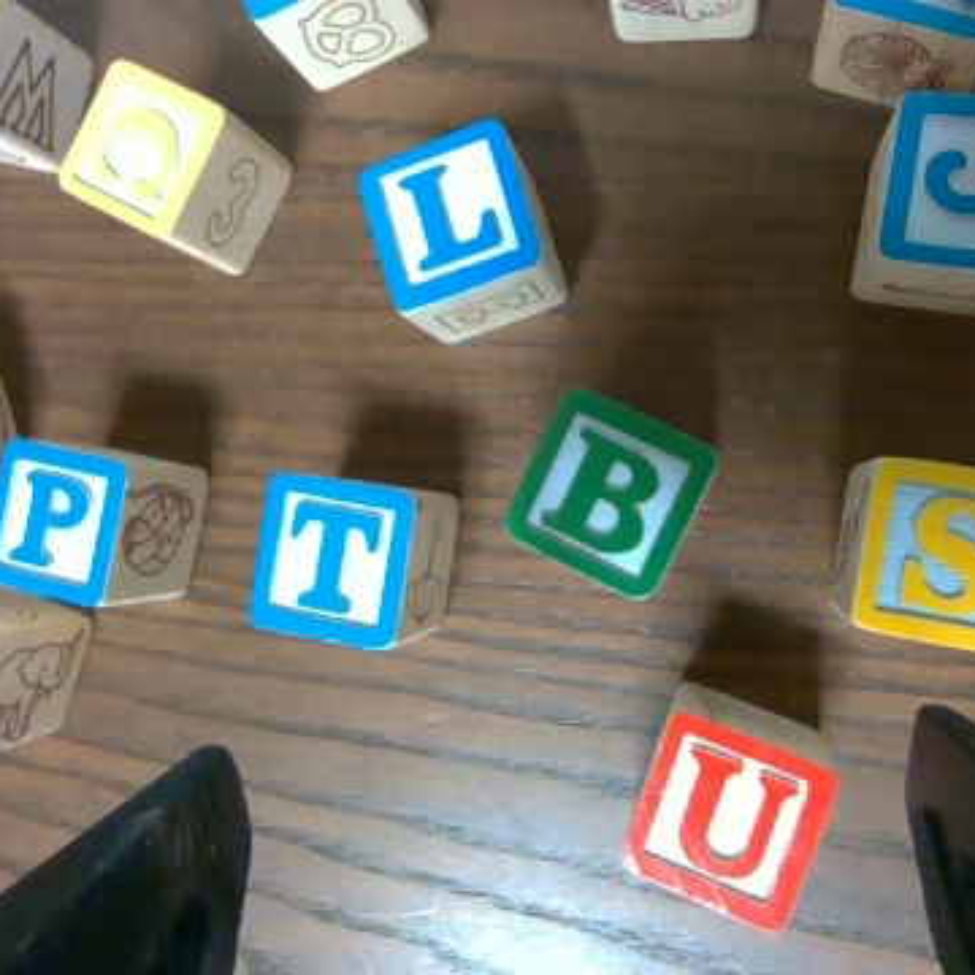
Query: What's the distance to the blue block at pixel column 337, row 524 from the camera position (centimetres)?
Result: 16.6 centimetres
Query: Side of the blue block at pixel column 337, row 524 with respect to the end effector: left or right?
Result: left
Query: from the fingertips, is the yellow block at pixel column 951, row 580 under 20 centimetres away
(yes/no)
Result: yes
